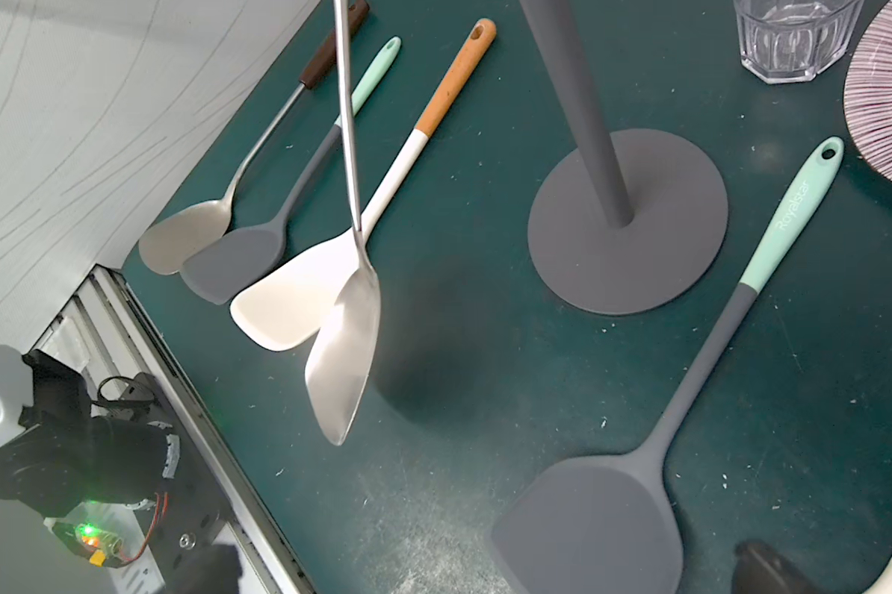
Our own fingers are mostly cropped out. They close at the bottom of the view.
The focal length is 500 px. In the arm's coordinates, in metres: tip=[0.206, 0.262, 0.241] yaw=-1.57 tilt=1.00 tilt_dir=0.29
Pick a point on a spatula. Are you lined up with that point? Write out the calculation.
Spatula: at (589, 537)
Spot straight below the gripper: (643, 571)
Error right in the picture: about -0.028 m
Error up in the picture: about 0.015 m
Picture right, in the arm's axes = (cos(yaw), sin(yaw)) = (cos(-1.57), sin(-1.57)) = (0.001, -1.000)
Picture up, in the arm's axes = (-sin(yaw), cos(yaw)) = (1.000, 0.001)
Move = error right * picture right + error up * picture up = -0.028 * (0.001, -1.000) + 0.015 * (1.000, 0.001) = (0.015, 0.028) m
Goal = tip + move = (0.206, 0.262) + (0.015, 0.028) = (0.221, 0.290) m
Distance to move = sqrt(0.015^2 + 0.028^2) = 0.032 m
Lined up (within 0.02 m)? 0.032 >= 0.02, so no
